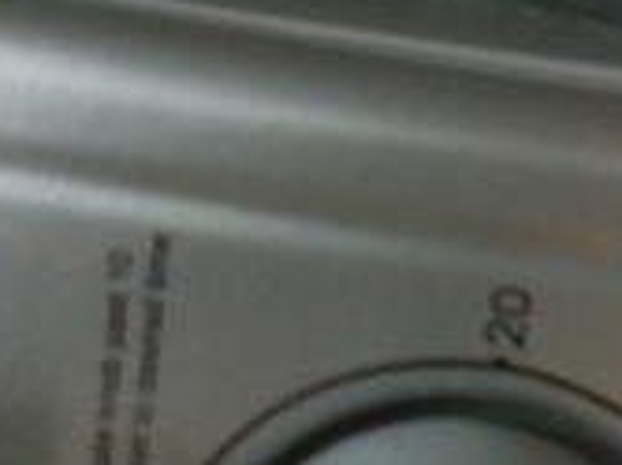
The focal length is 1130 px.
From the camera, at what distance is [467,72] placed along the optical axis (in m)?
0.079

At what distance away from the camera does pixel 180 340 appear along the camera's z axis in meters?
0.077

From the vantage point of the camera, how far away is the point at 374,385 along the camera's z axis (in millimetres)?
77

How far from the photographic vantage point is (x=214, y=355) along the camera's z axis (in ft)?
0.252

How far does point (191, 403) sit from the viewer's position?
78 millimetres

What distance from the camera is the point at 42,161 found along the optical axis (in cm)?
7.5

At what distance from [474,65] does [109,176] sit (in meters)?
0.027

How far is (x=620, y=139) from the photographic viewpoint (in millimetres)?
74

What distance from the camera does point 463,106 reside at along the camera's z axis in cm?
7.4

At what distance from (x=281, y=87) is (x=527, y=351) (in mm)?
24

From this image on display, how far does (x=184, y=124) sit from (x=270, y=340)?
15 millimetres

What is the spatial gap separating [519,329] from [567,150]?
0.040 ft

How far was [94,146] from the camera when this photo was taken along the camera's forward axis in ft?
0.245

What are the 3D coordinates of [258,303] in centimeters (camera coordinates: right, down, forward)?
(-0.3, 0.5, 7.6)

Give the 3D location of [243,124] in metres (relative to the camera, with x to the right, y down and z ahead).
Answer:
(-0.004, -0.007, 0.074)

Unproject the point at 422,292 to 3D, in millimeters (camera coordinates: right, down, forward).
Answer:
(7, 4, 75)

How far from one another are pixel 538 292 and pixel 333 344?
0.046ft
